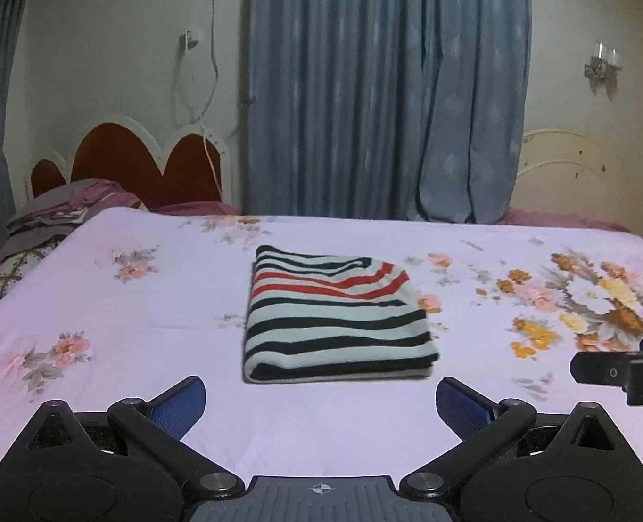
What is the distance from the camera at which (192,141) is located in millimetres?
1680

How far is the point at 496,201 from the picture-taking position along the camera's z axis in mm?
1793

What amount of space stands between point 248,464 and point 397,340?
23.9 centimetres

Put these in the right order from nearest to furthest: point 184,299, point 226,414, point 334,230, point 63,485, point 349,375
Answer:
point 63,485
point 226,414
point 349,375
point 184,299
point 334,230

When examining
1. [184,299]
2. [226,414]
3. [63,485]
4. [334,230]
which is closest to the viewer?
[63,485]

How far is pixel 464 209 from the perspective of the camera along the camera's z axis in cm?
181.7

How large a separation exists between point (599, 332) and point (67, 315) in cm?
85.9

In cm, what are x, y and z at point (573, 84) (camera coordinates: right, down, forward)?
(160.0, -119.9, 163.5)

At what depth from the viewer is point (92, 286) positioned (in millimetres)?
520

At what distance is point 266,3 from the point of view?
4.551ft

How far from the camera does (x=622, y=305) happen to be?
0.523 metres

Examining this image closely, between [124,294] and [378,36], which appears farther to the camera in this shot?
[378,36]

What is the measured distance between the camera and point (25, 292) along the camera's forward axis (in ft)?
1.600

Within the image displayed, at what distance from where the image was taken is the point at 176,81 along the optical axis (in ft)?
5.091

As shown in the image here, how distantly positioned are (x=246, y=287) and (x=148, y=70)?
1.646m

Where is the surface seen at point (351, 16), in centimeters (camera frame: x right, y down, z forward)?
(14.3, -121.2, 143.2)

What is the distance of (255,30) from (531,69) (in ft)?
5.129

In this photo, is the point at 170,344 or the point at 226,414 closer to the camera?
the point at 226,414

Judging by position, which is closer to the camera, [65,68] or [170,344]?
[170,344]

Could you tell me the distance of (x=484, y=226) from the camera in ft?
2.893

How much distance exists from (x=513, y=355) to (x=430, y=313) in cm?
13.7

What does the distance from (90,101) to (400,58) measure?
166.7 cm

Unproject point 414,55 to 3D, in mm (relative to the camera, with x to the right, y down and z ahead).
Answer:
(449, -1033, 1507)
